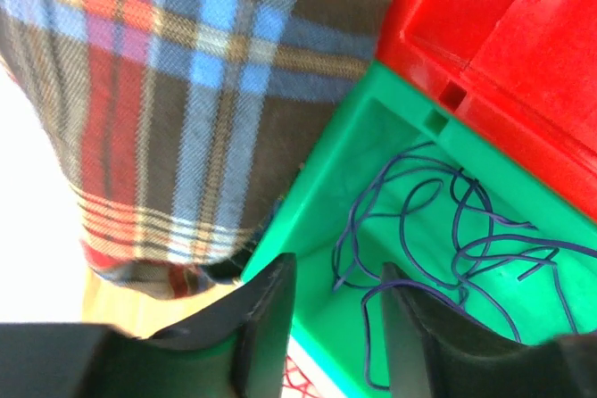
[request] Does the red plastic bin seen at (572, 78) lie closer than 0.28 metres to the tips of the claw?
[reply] Yes.
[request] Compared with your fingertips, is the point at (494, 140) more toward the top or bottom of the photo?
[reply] Top.
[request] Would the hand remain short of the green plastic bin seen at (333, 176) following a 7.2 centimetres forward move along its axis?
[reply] No.
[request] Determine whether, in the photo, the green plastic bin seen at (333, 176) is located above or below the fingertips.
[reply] Above.
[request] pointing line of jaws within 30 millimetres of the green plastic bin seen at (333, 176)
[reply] Yes.
